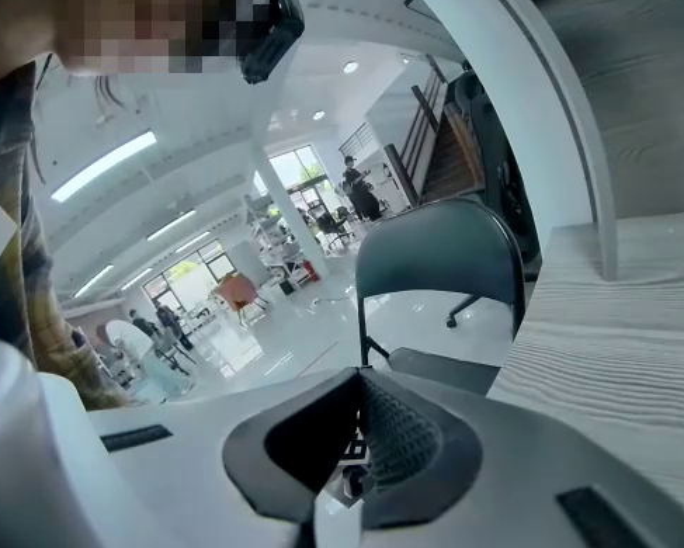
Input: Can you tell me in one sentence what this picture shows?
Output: A tilted wide-angle view over a gripper's dark jaws shows a bright, white open-plan room with a glossy floor, a black folding chair beside a pale wood-grain surface, a staircase, and several people in the background, with a person in a plaid shirt close by on the left.
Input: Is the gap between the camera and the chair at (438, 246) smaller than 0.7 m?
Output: Yes
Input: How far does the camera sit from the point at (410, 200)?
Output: Around 3.80 m
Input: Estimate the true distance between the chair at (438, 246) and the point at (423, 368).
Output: Around 0.36 m
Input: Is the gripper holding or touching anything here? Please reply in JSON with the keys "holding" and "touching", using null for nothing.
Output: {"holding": null, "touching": null}
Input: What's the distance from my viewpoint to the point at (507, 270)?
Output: Around 0.29 m
